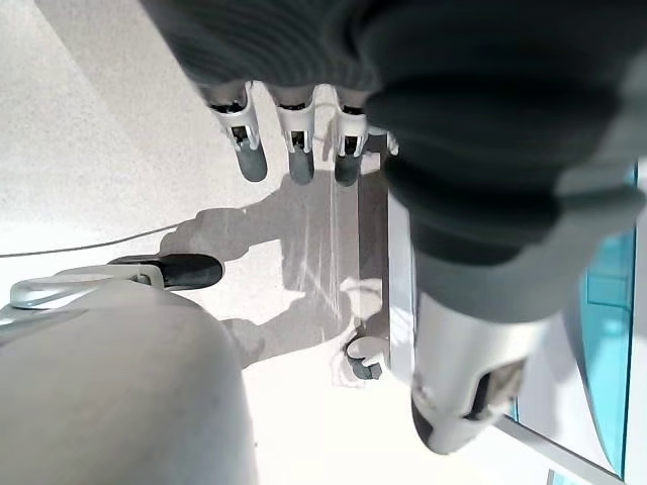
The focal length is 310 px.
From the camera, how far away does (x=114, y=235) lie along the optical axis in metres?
0.575

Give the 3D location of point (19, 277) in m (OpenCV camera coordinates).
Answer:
(-0.510, 0.020, 0.533)

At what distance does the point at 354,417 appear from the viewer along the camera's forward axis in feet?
2.558

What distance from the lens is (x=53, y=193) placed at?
537 millimetres

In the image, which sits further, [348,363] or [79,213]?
[348,363]

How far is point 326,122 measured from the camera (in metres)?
0.697

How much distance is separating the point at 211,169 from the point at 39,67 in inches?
12.20

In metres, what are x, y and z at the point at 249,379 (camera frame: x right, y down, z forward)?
(-0.151, 0.248, 0.673)

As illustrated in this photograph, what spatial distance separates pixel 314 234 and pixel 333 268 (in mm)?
91

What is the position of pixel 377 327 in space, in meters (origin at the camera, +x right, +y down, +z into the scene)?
(0.151, 0.159, 0.786)

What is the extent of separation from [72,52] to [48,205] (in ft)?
0.891

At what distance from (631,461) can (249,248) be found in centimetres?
62.9

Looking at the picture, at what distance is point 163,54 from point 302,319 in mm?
596

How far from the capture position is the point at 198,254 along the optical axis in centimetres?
62.8

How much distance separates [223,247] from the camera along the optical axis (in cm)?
64.5

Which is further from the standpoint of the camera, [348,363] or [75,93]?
[348,363]

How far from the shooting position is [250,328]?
0.670 metres

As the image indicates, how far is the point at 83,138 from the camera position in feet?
1.819

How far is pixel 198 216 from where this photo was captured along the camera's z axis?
2.051 ft

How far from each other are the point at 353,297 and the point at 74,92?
0.672 m
